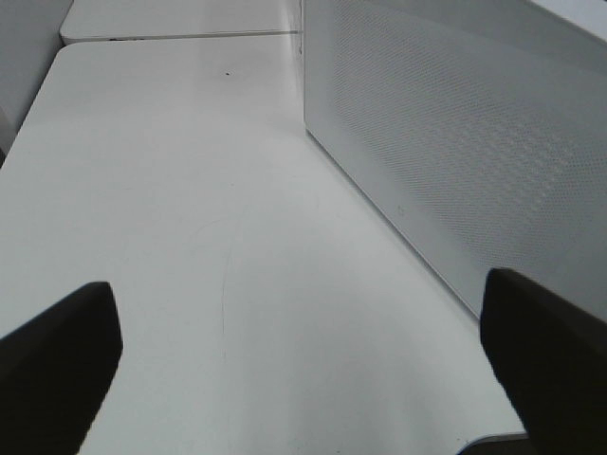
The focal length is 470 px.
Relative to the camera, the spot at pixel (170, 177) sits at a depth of 50.7 centimeters.
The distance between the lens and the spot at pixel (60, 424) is 9.4 centimeters.
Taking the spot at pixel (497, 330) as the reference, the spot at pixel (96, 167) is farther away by 40.5 centimeters.
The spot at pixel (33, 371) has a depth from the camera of 8.6 centimeters.
